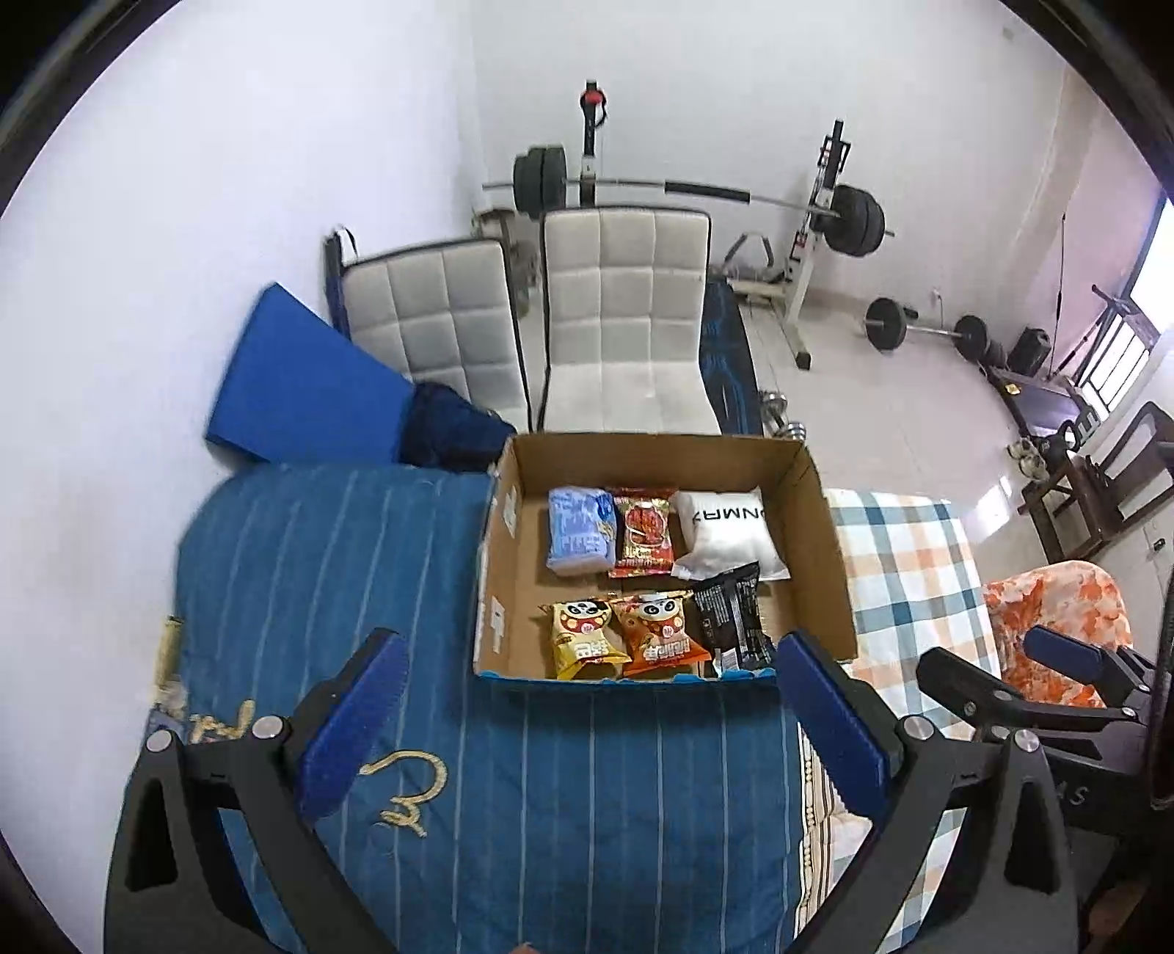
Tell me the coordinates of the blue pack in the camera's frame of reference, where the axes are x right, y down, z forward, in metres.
(-0.010, 0.015, 0.482)
